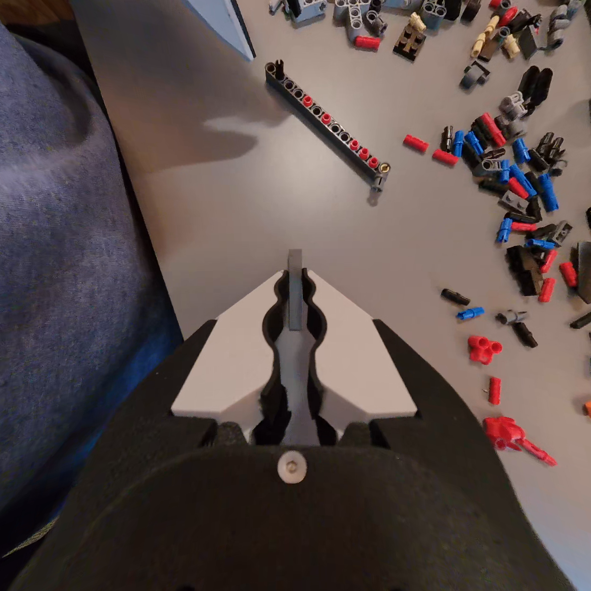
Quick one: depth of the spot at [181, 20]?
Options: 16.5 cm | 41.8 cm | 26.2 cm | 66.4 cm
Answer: 16.5 cm
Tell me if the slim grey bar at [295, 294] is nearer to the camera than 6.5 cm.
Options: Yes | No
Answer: No
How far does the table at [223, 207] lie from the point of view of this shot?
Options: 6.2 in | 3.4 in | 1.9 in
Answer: 6.2 in
